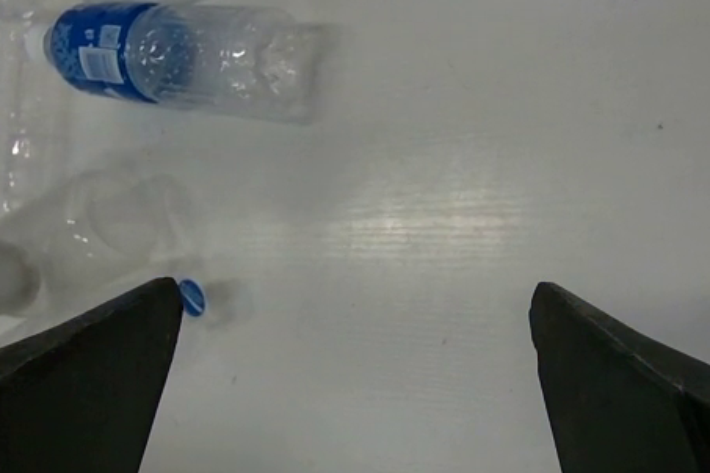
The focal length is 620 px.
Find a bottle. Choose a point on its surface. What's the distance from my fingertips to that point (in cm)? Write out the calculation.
Where the fingertips would meet: at (351, 296), depth: about 14.9 cm
Bottle: at (239, 61), depth: about 39.9 cm
Forward = object depth - fingertip depth = 39.9 - 14.9 = 25.0 cm
Right of the fingertips: about -8.3 cm
Down from the fingertips: about -12.0 cm
Straight-line distance = sqrt(forward^2 + right^2 + down^2) = sqrt(25.0^2 + (-8.3)^2 + (-12.0)^2) = 28.9 cm
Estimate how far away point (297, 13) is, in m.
0.40
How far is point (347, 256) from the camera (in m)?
0.38
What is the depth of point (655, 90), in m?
0.31
